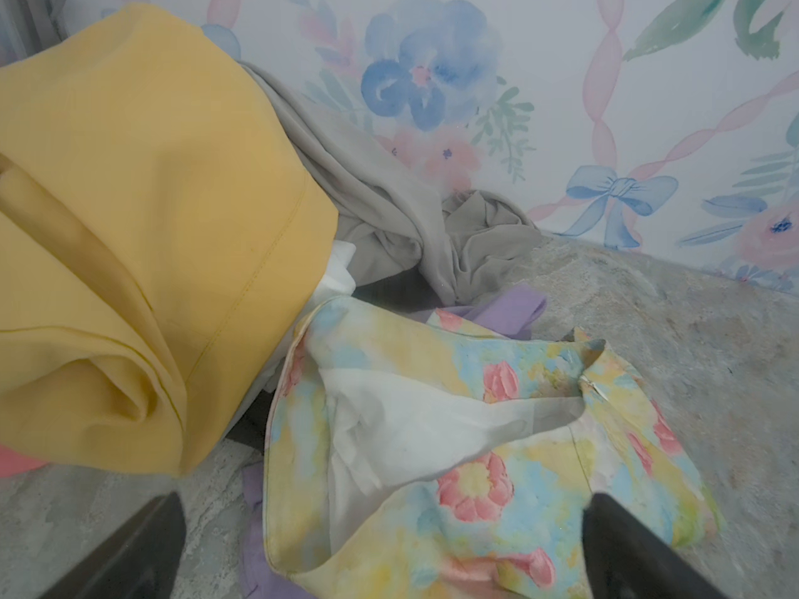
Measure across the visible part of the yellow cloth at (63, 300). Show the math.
Real size ≈ 23.8 cm
Opposite edges: (63, 43), (63, 462)
Size in the image = 462 - 43 = 419 px
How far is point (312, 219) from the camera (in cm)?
29.2
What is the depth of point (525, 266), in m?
0.526
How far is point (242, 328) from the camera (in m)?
0.272
